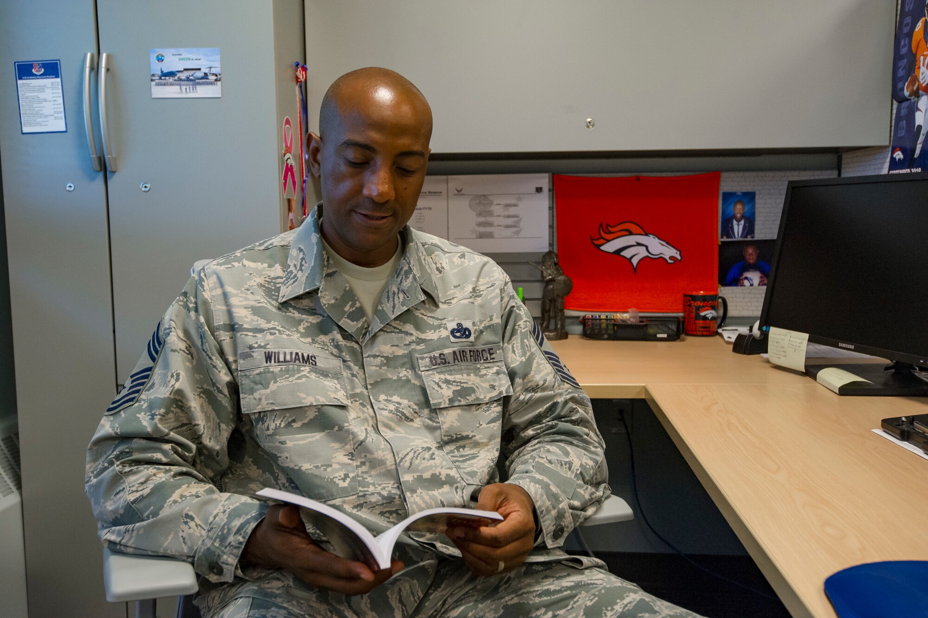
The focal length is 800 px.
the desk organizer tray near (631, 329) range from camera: 1.9 metres
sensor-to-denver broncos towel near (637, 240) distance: 2.0 metres
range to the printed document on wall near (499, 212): 2.0 metres
